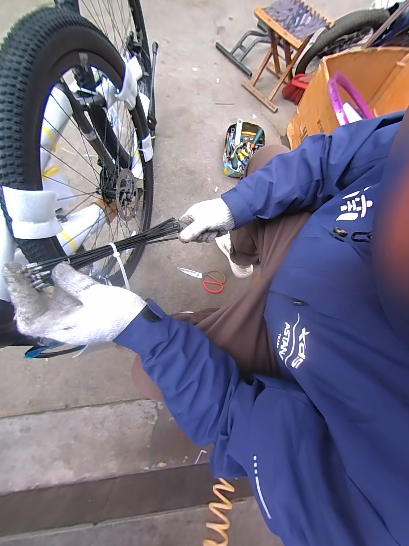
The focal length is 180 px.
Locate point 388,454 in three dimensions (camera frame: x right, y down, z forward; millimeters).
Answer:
(120, 118, 117)

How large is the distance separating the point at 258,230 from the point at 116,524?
977 millimetres

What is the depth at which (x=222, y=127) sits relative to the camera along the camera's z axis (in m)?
1.044

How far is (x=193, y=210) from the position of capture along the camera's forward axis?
0.393 metres

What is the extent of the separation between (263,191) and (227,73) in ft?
4.312

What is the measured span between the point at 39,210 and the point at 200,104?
47.93 inches

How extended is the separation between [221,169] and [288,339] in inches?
39.60

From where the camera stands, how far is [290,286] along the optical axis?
0.253m

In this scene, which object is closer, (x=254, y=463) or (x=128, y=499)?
(x=254, y=463)

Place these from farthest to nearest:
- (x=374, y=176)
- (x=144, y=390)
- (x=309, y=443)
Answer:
(x=144, y=390), (x=374, y=176), (x=309, y=443)

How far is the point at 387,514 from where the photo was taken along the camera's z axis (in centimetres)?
10.0

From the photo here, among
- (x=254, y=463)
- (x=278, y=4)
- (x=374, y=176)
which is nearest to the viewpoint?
(x=254, y=463)

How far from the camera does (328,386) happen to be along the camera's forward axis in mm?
167

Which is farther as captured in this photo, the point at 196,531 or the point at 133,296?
the point at 196,531

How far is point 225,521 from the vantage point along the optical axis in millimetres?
544

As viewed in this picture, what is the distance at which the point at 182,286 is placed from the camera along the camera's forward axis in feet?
2.796

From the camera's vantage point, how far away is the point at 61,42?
30.5cm

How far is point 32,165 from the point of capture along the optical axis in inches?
11.06

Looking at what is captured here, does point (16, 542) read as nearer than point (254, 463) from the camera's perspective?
No

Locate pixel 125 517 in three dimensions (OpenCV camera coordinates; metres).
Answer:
(-0.249, 0.769, 0.563)

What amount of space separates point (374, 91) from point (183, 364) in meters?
1.497

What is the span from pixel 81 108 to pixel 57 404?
104.5cm

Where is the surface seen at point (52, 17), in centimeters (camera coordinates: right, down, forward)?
(-24.1, -40.4, 28.3)
